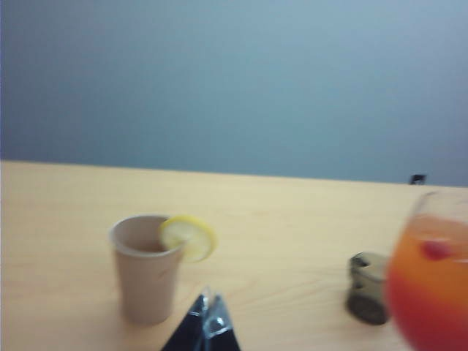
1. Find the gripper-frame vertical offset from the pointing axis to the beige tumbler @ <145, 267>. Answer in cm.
13.7 centimetres down
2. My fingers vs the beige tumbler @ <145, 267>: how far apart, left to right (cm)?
7.7 centimetres to the left
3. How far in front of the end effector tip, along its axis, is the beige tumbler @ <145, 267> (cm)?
15.6 centimetres
